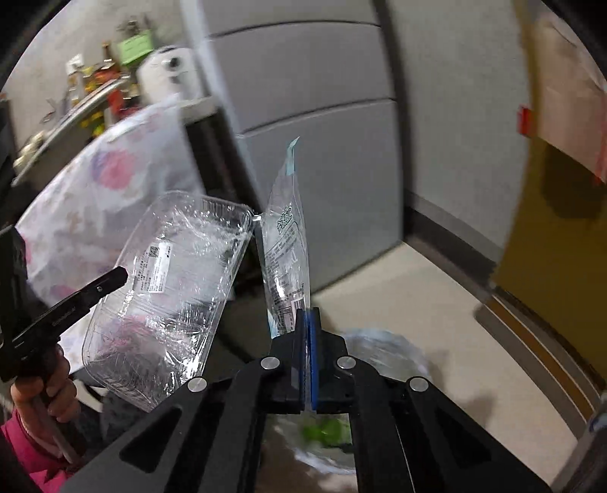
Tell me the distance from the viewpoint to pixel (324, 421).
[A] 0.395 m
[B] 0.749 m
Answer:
[A]
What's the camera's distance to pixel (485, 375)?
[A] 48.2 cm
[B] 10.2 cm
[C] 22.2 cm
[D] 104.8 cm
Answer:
[A]
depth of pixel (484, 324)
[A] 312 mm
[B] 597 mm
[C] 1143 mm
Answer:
[B]
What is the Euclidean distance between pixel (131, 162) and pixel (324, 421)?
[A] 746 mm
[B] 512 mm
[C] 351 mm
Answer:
[A]
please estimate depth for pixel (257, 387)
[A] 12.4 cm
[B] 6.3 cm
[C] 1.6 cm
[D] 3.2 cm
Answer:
[B]
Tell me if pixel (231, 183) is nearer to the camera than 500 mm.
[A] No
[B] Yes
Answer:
[A]
